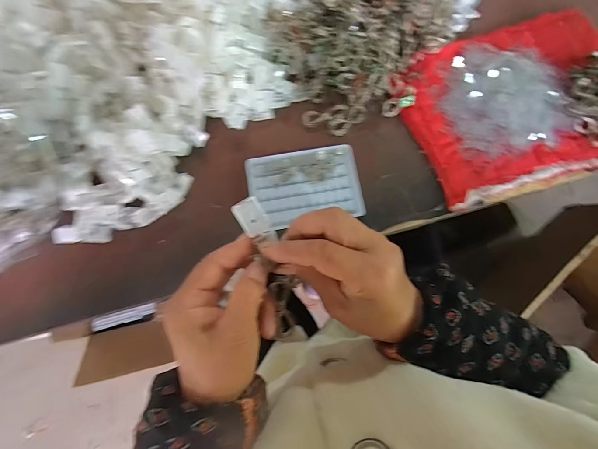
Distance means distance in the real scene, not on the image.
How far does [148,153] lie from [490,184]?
16.27 inches

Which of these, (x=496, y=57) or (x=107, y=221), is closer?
(x=107, y=221)

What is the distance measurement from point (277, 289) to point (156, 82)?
28.5cm

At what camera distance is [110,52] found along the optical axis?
1.197 feet

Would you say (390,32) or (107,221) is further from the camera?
(390,32)

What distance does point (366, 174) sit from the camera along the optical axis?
15.92 inches

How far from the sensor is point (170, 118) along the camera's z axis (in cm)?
37.1

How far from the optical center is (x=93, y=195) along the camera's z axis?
36.3 cm

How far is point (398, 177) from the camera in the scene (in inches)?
15.76

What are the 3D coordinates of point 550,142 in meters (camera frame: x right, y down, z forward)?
(0.325, -0.107, 0.407)

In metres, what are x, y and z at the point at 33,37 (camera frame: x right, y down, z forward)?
(-0.308, -0.216, 0.364)

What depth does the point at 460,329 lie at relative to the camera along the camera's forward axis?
0.241 metres

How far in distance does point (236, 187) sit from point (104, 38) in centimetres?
22.9

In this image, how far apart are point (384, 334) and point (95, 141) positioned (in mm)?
358

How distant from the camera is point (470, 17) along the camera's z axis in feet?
1.425

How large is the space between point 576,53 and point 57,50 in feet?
2.163

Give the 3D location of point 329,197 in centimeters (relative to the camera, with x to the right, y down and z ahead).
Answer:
(3.8, -3.4, 39.0)

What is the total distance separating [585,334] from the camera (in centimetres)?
87.3

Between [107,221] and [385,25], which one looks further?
[385,25]

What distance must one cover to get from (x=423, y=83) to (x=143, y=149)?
0.363 metres

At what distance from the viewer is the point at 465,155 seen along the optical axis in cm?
39.7
